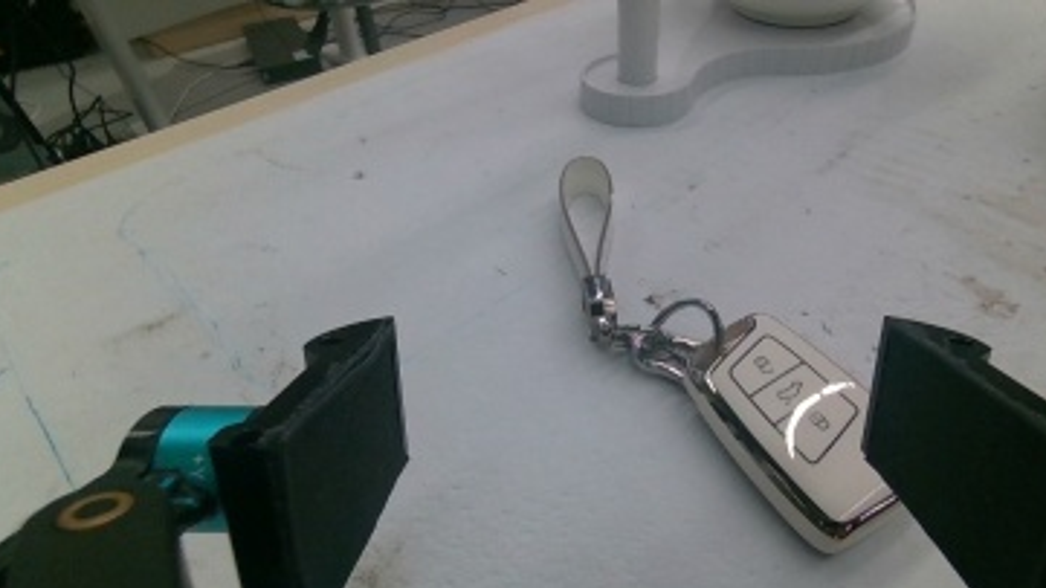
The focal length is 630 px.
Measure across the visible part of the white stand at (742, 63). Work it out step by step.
Physical size ≈ 15.7 cm
Opposite edges: (589, 63), (867, 63)
Size in pixels = 867 − 589 = 278 px
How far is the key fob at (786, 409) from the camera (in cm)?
16.4
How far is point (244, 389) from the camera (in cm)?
19.1
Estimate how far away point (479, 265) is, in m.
0.233
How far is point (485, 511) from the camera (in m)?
0.160
